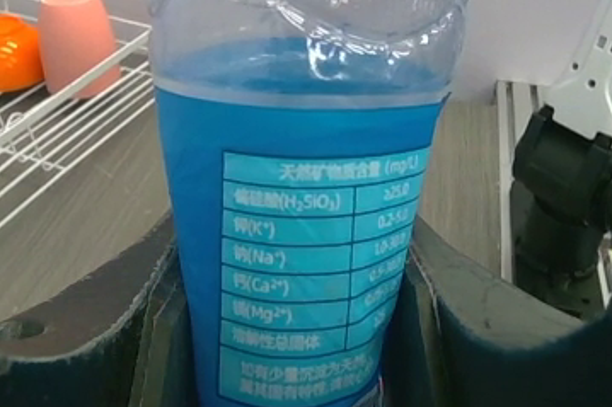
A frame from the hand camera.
[request] For someone standing in front of the camera and facing it, is the pink cup to their left or right?
[reply] Right.
[request] In a horizontally flipped print of this photo, which half, right or left, should you tell a friend to check for the pink cup?
[reply] Right.
